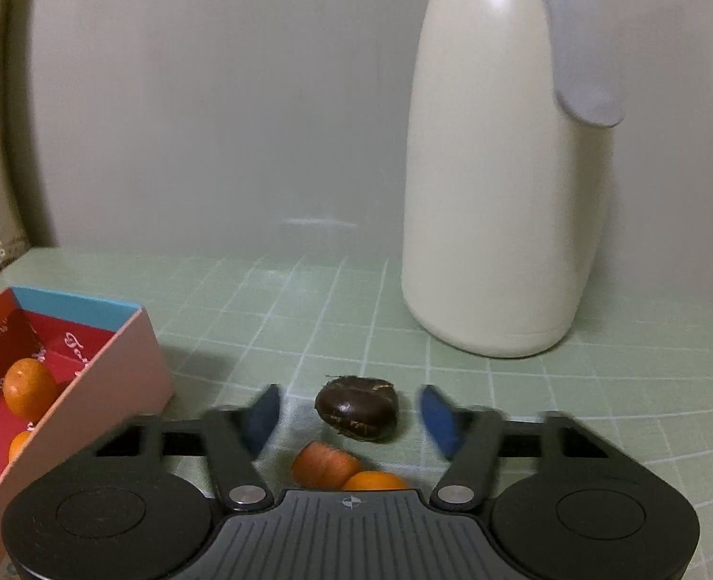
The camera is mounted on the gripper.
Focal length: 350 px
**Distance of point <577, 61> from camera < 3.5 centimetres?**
Nope

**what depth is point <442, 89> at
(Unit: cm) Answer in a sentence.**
In this image, the depth of point <442, 89> is roughly 15.0 centimetres.

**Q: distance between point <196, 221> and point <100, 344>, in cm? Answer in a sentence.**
Point <196, 221> and point <100, 344> are 24.3 centimetres apart.

